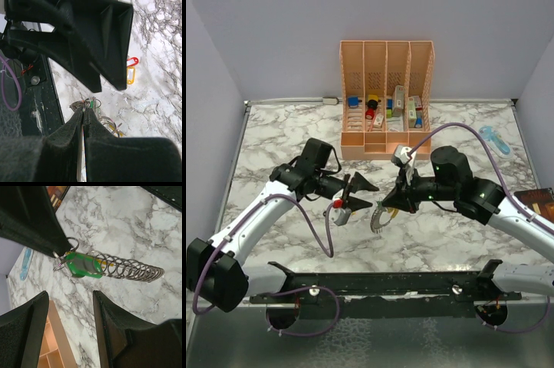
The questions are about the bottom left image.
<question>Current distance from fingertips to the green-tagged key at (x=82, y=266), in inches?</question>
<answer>1.3 inches.</answer>
